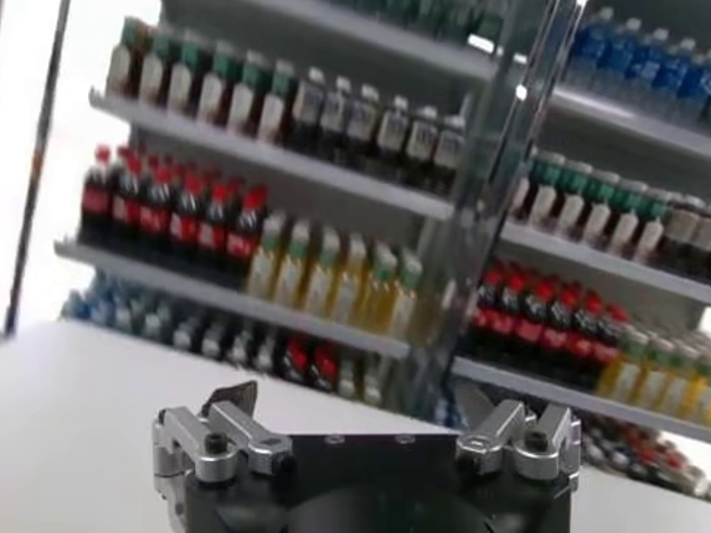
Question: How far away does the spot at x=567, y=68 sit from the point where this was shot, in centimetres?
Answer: Approx. 121.2 centimetres.

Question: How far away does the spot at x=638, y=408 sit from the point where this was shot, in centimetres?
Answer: Approx. 128.5 centimetres.

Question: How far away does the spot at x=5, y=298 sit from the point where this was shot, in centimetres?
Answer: Approx. 175.3 centimetres.

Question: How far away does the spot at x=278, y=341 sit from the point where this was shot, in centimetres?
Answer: Approx. 132.8 centimetres.

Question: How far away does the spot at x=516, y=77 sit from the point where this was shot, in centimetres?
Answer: Approx. 104.9 centimetres.

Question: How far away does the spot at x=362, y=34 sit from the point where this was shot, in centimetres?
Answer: Approx. 113.5 centimetres.

